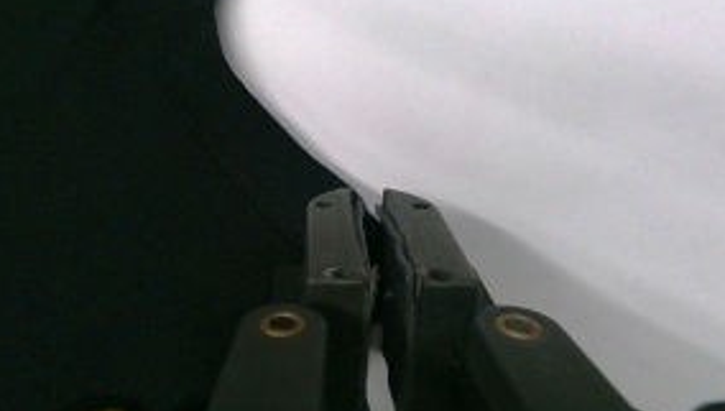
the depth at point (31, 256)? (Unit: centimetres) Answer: 9.7 cm from the camera.
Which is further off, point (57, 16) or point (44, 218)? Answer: My answer is point (57, 16).
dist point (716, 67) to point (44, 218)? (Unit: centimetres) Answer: Just about 14.2 cm.
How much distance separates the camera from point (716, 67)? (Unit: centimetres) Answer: Close to 12.5 cm.
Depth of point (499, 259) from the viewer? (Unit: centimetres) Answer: Roughly 11.5 cm from the viewpoint.
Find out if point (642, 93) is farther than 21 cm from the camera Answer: no
